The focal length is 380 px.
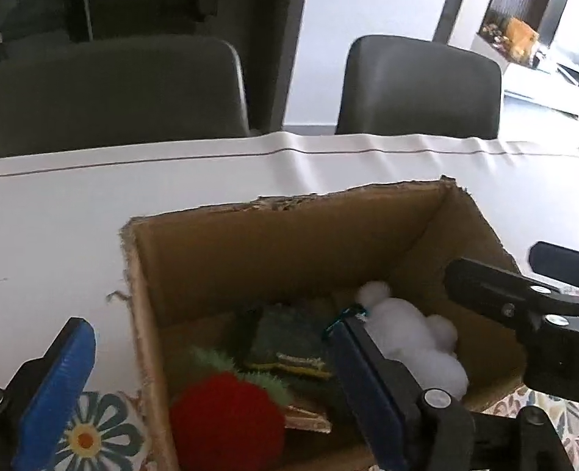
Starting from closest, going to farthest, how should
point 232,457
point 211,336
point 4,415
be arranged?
point 4,415, point 232,457, point 211,336

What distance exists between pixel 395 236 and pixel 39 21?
1.326 meters

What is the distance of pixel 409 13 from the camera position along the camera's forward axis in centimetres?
122.1

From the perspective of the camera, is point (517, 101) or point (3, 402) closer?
point (3, 402)

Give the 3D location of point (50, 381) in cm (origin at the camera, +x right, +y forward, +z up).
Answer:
(-5.7, 7.4, -3.7)

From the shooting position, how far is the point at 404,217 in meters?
0.272

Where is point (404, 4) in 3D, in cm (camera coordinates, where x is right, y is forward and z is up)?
(48.0, 118.3, 84.9)

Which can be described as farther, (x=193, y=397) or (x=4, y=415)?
(x=193, y=397)

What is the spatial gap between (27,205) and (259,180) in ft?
0.892

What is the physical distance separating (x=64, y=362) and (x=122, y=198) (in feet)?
1.070

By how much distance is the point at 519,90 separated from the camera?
2162mm

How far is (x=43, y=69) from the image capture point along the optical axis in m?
0.340

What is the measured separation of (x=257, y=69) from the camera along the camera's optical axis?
152.0 cm

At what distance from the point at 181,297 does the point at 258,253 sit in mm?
69

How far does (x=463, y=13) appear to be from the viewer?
7.453ft

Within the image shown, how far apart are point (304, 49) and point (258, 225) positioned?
1229 millimetres

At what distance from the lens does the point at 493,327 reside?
240 millimetres

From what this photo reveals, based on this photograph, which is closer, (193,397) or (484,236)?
(193,397)

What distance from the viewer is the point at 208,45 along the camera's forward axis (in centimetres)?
40.1

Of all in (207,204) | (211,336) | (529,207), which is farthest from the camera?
(529,207)

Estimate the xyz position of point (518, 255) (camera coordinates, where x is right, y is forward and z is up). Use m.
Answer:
(0.320, 0.448, -0.029)

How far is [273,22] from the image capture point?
49.78 inches

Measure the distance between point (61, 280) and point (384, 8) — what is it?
4.496 ft
